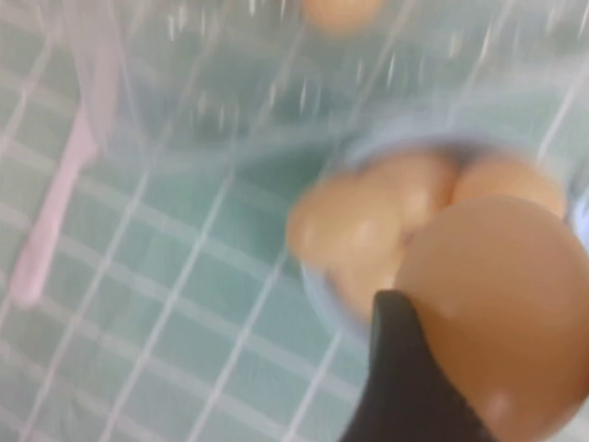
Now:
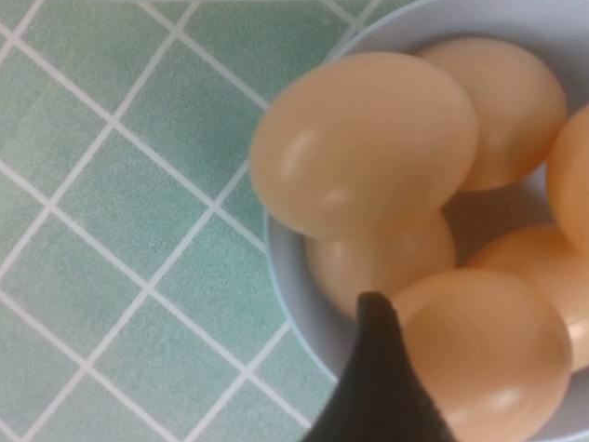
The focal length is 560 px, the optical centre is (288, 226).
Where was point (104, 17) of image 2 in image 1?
[185, 175]
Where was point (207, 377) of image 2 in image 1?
[291, 380]
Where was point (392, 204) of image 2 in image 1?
[362, 243]
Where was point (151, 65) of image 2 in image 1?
[218, 196]
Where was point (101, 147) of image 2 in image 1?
[198, 251]
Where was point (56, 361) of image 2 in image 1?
[195, 392]
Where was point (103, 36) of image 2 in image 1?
[187, 186]
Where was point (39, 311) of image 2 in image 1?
[179, 362]
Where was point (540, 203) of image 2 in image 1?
hidden
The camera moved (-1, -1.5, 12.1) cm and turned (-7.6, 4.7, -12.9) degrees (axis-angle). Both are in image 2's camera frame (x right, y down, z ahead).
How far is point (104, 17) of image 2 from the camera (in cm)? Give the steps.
Match in image 1: (185, 175)
Lens distortion: small
Corrected for the turn = (185, 175) rotated by (7.6, -4.7, 12.9) degrees = (157, 70)
Parallax in x = 157 - 104 = 53 px
Pixels from centre = 157 - 288 = -131 px
Depth = (focal length * move right - pixels from centre * move ahead) / parallax = (560 * (-1) - (-131) * 12.1) / 53 = (-560 - (-1585.1)) / 53 = 1025.1 / 53 = 19.3 cm
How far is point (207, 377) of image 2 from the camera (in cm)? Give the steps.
Match in image 1: (291, 380)
Lens distortion: small
Corrected for the turn = (291, 380) rotated by (7.6, -4.7, 12.9) degrees = (220, 295)
Parallax in y = 295 - 377 = -82 px
Pixels from centre = 295 - 226 = 69 px
Depth = (focal length * move down - pixels from centre * move ahead) / parallax = (560 * (-1.5) - 69 * 12.1) / (-82) = (-840 - 834.9) / (-82) = -1674.9 / (-82) = 20.4 cm
